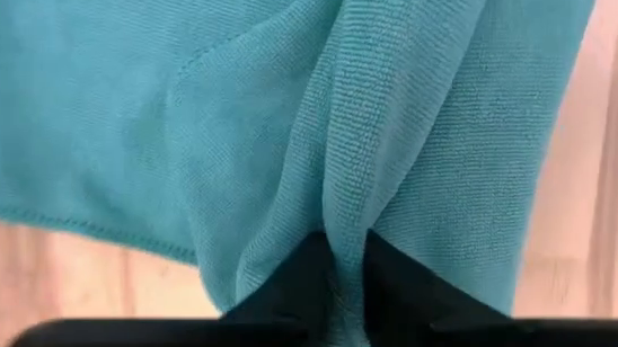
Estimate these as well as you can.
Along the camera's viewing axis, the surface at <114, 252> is 13.3 cm out.
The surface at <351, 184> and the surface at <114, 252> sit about 9.6 cm from each other.
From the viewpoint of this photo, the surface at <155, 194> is 12.2 cm away.
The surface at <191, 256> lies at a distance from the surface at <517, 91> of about 11.6 cm.
